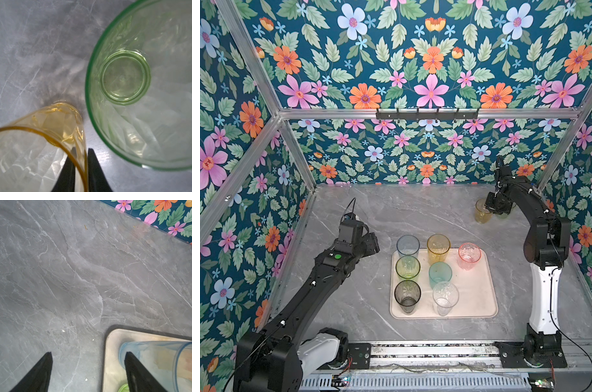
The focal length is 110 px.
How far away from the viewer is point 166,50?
0.468 ft

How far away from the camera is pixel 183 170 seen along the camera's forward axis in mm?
175

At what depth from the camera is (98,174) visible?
6.7 cm

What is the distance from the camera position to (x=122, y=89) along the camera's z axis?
0.488ft

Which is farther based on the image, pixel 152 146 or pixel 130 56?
pixel 152 146

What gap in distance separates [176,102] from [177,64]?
0.150 feet

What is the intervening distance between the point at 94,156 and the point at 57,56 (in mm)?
119

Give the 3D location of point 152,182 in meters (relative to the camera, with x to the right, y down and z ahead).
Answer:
(0.081, 0.120, 0.177)

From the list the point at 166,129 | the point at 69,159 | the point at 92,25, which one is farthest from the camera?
the point at 166,129

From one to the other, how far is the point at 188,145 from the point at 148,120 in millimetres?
63

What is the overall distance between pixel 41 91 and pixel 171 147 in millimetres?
195

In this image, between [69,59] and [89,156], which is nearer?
[89,156]

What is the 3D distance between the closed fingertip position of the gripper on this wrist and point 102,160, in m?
0.089

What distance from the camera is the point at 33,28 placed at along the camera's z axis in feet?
0.426

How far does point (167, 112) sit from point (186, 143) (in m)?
0.050

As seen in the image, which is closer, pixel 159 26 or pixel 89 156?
pixel 89 156

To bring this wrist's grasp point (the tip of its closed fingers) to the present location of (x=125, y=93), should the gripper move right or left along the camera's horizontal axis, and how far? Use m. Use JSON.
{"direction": "right", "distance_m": 0.053}

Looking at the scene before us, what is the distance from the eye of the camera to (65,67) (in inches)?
5.55

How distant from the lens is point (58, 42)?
13.5 cm

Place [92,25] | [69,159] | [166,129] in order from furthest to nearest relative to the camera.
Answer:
[166,129], [92,25], [69,159]

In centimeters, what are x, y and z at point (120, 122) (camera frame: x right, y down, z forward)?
(3.3, 3.4, 15.7)

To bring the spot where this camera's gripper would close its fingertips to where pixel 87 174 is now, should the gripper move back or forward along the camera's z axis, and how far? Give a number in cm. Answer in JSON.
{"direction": "back", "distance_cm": 1.7}

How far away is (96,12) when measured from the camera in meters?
0.131

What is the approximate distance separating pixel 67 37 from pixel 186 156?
0.222 meters

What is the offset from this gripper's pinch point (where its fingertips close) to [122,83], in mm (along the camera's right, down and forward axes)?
(49, -64, 53)

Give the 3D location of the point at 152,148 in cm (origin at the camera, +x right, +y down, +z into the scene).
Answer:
(7.7, 6.9, 16.6)

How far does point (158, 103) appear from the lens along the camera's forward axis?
15.5 centimetres
